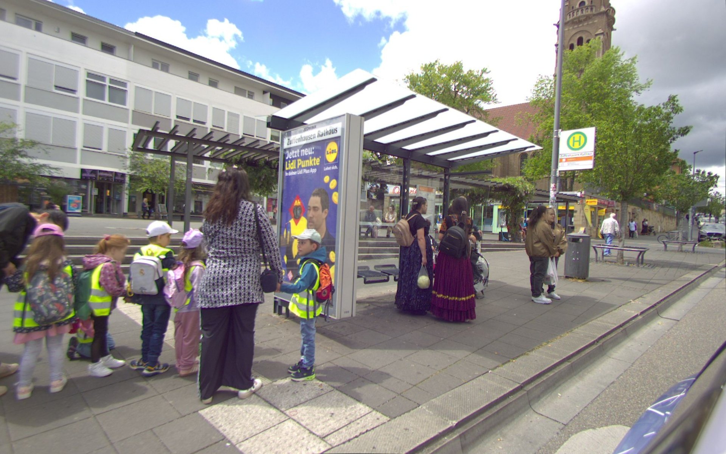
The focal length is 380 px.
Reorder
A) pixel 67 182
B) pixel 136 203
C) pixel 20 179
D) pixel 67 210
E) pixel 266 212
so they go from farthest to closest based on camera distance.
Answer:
pixel 136 203, pixel 67 182, pixel 20 179, pixel 67 210, pixel 266 212

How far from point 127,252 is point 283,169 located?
207cm

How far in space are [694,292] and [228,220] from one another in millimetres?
10329

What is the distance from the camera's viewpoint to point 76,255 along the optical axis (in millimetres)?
2766

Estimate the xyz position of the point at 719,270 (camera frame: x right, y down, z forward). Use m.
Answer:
(11.65, 1.49, 12.09)

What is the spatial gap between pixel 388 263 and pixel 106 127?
28.7 meters

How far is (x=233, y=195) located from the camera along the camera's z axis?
103 inches

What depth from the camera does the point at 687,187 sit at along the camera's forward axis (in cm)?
1959

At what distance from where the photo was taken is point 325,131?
4063 mm

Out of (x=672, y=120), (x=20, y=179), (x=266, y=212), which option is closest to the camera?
(x=266, y=212)

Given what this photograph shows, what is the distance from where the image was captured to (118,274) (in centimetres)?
301

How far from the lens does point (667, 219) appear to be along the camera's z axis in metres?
47.7

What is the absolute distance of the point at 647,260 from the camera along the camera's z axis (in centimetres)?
1277

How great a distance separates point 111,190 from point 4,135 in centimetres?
678

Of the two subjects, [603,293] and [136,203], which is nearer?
[603,293]

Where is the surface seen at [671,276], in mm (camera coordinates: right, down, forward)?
(7778, 1293, 9312)

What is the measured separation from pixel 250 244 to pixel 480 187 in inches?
655

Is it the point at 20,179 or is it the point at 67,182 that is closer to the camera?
the point at 20,179

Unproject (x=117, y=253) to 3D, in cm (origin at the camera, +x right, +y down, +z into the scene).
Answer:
(-199, 24, 310)

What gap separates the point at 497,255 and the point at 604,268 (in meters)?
3.01

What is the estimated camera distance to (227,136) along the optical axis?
1006 centimetres

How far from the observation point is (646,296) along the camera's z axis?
6860mm

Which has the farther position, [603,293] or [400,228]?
[603,293]
